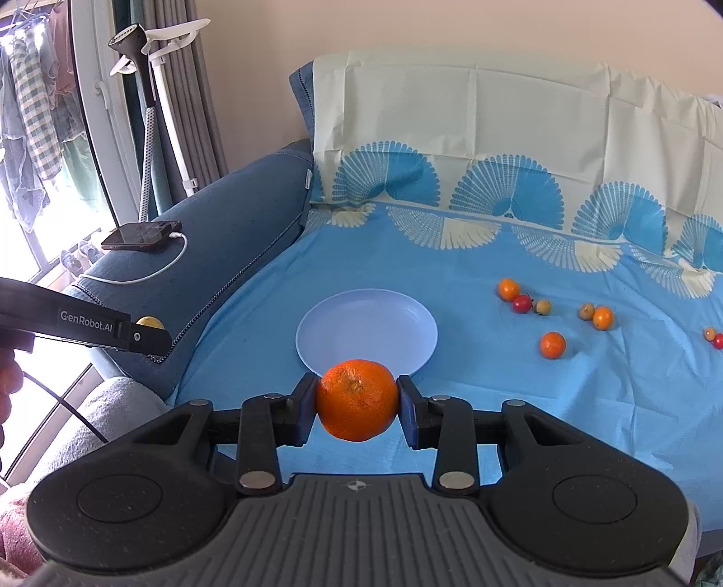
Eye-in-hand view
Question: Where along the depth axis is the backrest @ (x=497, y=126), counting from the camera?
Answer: ~62.2 cm

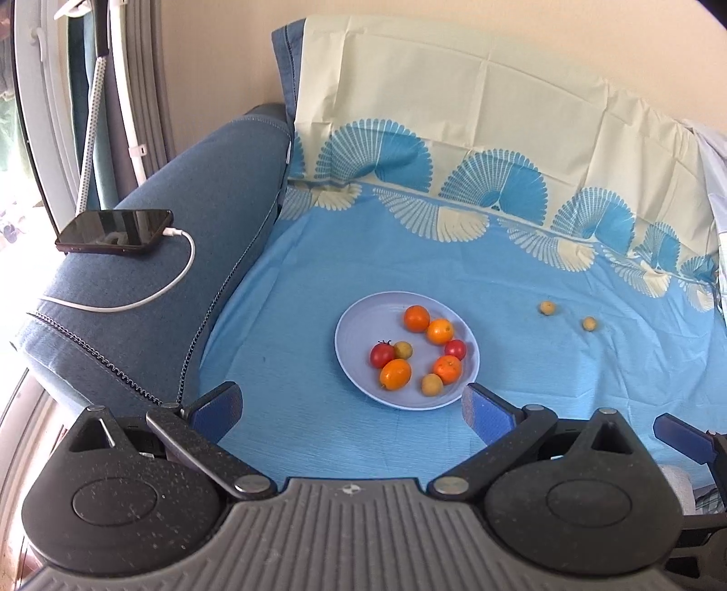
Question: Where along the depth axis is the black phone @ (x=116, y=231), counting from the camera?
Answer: ~31.3 cm

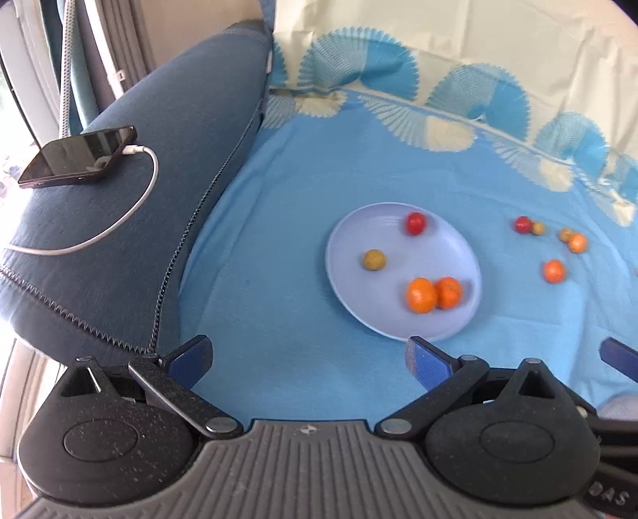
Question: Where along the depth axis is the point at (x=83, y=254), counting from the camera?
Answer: ~19.2 cm

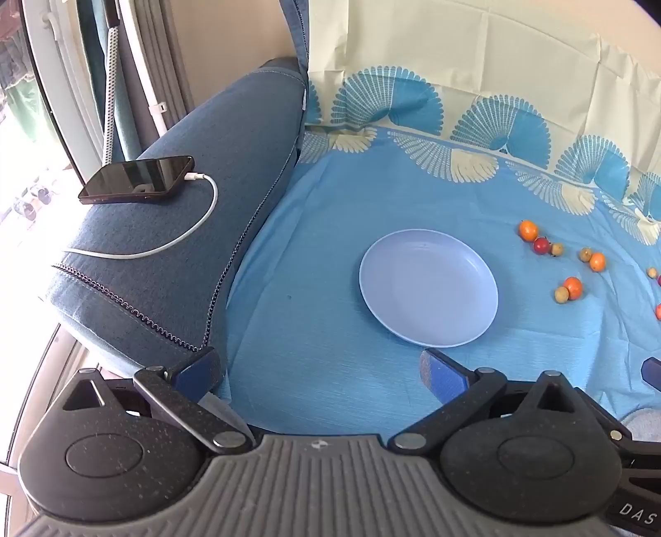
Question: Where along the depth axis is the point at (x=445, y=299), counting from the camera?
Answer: ~39.3 cm

